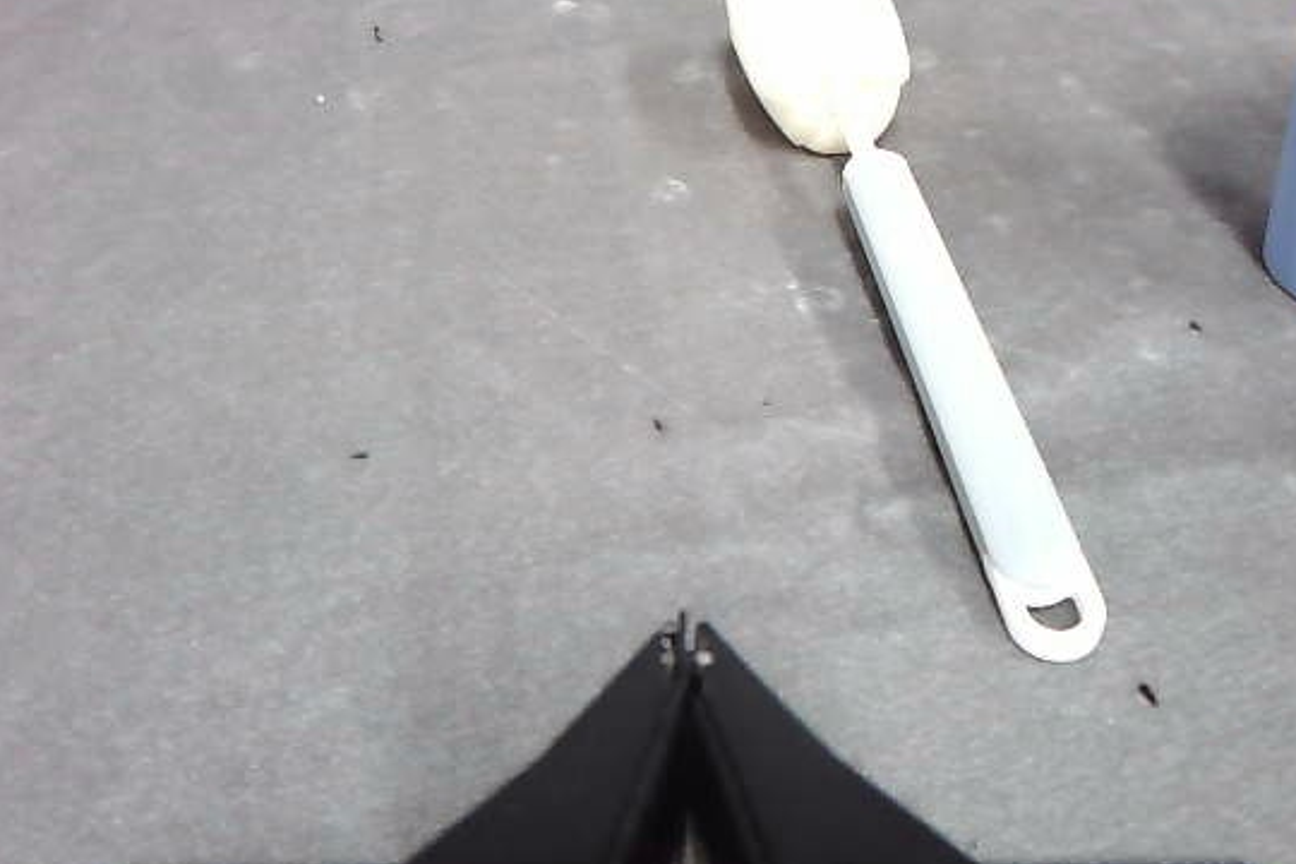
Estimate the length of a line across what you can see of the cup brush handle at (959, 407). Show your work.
Real span ≈ 1.9 cm
Opposite edges: (929, 420), (1007, 389)
Apparent span = √((1007 − 929)² + (420 − 389)²) = 84 px
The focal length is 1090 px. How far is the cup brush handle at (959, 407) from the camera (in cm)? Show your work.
Depth = focal length × real span / apparent span = 1090 × 1.9 / 84 = 24.7 cm
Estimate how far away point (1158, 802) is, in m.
0.195
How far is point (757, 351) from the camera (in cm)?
29.0
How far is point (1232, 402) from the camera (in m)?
0.269
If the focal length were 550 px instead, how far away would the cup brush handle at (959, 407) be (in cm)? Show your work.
Depth = focal length × real span / apparent span = 550 × 1.9 / 84 = 12.4 cm
